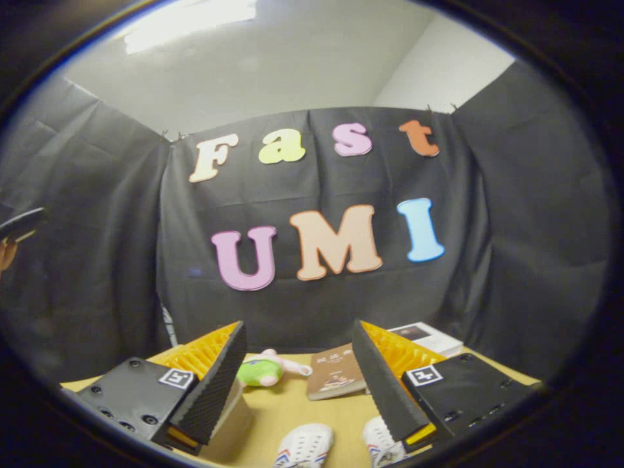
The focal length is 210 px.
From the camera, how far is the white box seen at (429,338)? 48.9 cm
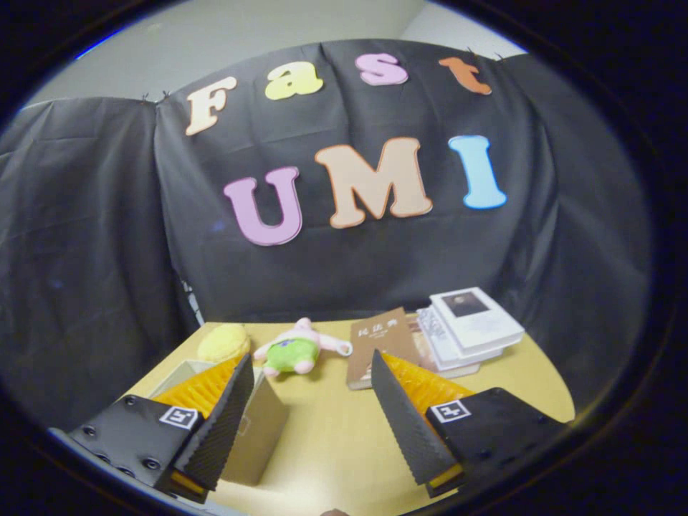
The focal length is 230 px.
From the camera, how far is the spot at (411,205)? 76.9 cm
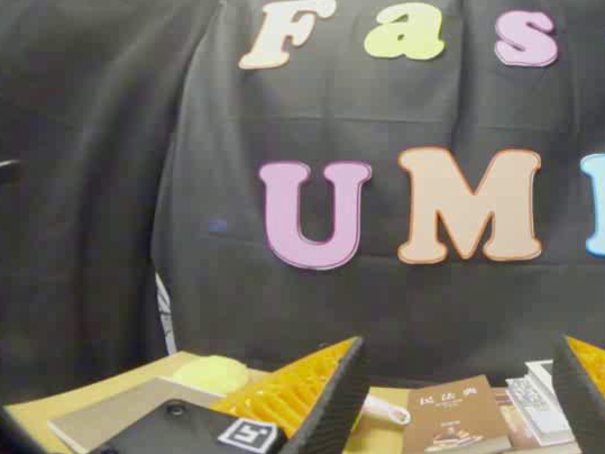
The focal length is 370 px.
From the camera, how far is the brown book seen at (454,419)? 49.5 cm
